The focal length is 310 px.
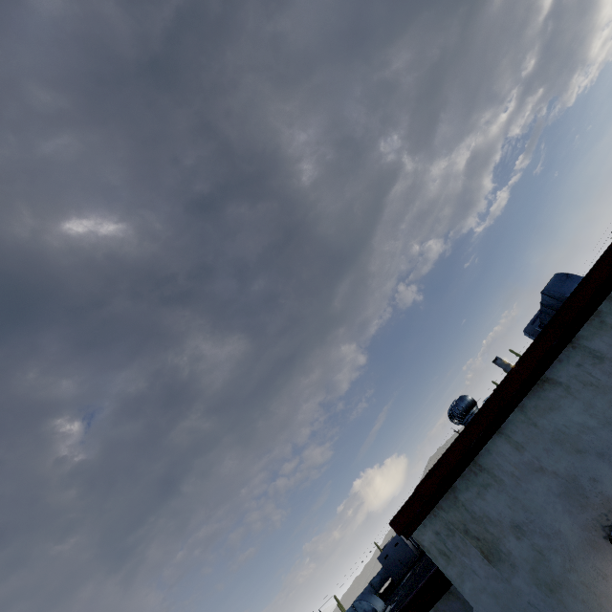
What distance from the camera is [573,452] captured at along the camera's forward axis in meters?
3.11

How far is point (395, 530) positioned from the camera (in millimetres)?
3855

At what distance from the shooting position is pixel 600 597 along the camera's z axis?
2.82 meters

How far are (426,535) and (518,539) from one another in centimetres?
98

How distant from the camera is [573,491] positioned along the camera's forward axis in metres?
3.05

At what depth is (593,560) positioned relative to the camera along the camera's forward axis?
2887 millimetres

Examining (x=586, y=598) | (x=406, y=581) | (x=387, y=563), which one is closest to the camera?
(x=586, y=598)

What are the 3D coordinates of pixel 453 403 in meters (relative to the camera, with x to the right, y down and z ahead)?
(2.81, 1.85, 5.83)

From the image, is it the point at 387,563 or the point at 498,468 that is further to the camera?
the point at 387,563

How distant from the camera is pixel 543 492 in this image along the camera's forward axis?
3.18 m

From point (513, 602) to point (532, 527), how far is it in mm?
792

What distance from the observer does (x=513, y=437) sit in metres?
3.41

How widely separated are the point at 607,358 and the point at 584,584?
2155mm

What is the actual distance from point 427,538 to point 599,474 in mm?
1951

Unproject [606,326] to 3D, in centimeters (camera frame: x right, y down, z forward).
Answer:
(308, 21, 314)

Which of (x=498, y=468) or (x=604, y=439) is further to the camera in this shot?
(x=498, y=468)

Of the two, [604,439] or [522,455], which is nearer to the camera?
[604,439]

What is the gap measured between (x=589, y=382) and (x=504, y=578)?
7.34 feet

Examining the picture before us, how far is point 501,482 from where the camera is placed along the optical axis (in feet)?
11.1

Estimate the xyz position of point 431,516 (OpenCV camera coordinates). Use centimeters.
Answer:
(153, 257, 372)

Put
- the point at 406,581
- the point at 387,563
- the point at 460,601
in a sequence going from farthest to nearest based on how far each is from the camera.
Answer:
the point at 387,563
the point at 406,581
the point at 460,601

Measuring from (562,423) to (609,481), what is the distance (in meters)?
0.57

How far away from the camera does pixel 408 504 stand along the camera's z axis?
12.5ft
